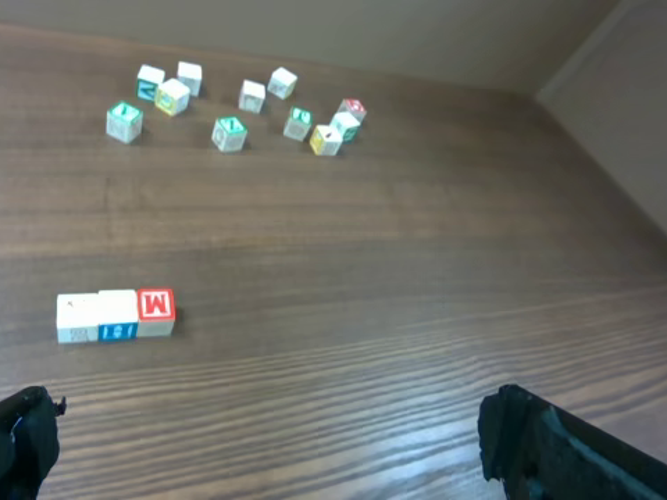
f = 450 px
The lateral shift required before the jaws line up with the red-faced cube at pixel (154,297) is 0.101 metres left.
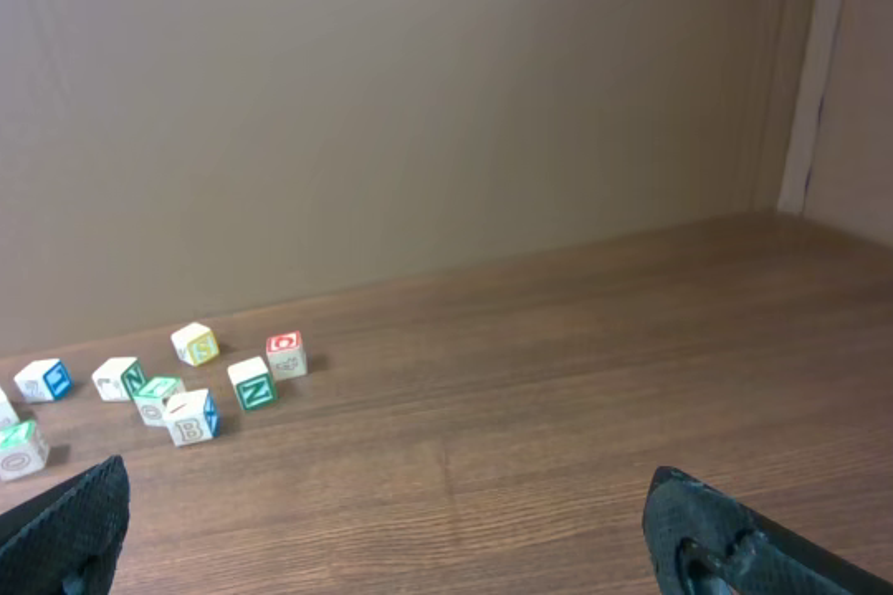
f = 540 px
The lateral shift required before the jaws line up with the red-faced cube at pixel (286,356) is 0.090 metres left.
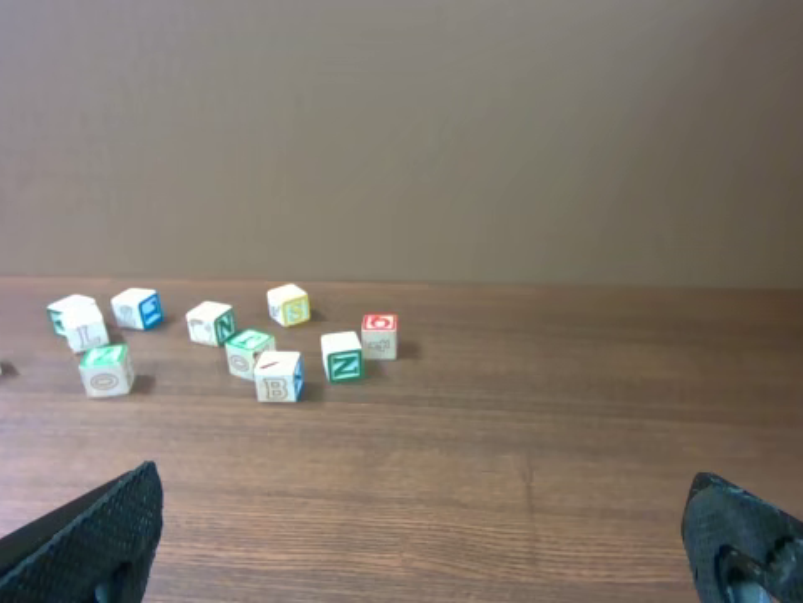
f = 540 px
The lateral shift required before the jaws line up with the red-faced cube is 0.038 metres left.
